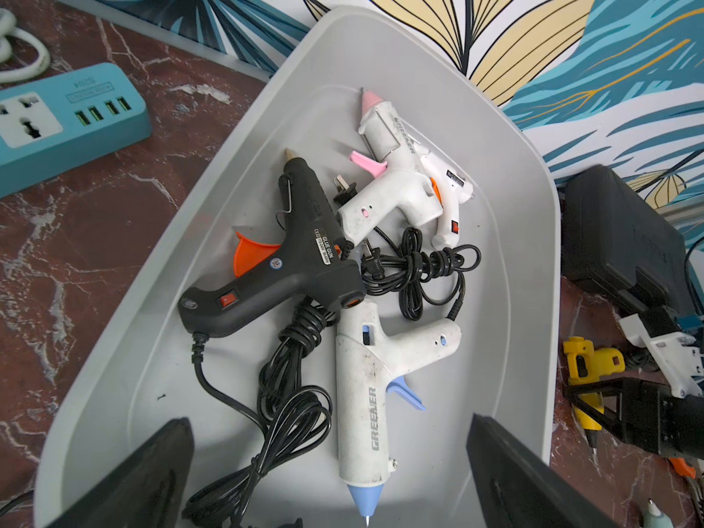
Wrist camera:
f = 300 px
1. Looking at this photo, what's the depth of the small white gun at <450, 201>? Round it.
Estimated at 15 inches.
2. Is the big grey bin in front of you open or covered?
The bin is open, with no lid on it.
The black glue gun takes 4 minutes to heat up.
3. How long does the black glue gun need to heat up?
It needs 4 minutes to heat up.
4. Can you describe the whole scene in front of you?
A large pale grey bin holds several glue guns, one black and the others mostly white, along with coiled black cords. A blue power strip sits to the left, and a black case and some yellow and black items are on the right. Behind the bin is a colourful leaf-patterned backdrop.
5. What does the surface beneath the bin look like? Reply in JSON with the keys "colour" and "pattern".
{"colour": "reddish brown", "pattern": "marbled with pale veins"}
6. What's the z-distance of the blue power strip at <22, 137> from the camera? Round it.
Somewhere near 7 inches.
